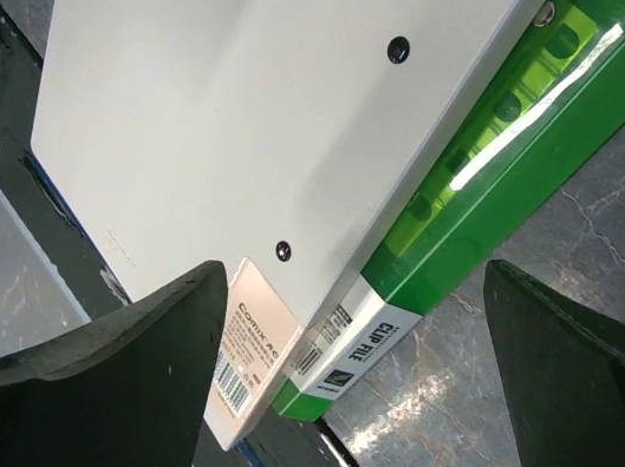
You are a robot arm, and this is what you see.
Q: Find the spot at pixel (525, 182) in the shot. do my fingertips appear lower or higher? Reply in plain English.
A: In the shot, the fingertips appear lower than the spot at pixel (525, 182).
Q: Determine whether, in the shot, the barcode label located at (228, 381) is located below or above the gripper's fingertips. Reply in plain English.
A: The barcode label located at (228, 381) appears below the gripper's fingertips in the shot.
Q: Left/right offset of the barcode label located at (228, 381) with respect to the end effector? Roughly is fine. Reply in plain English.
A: Roughly 6 cm to the left for the barcode label located at (228, 381).
